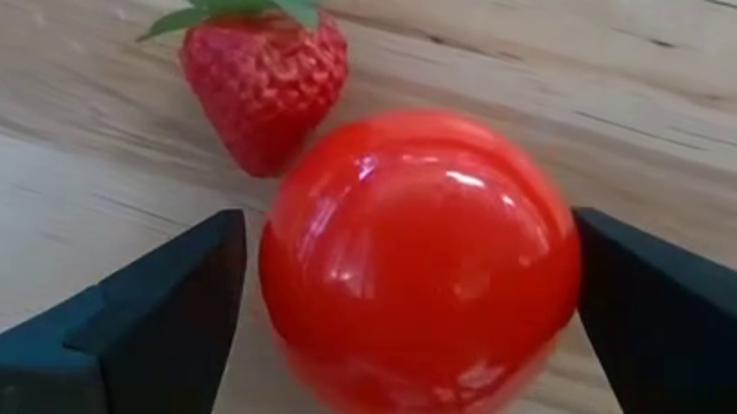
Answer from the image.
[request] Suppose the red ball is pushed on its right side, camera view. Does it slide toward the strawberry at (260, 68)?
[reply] yes
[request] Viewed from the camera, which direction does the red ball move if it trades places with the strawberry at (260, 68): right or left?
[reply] left
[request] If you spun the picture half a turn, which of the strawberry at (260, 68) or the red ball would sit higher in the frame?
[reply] the red ball
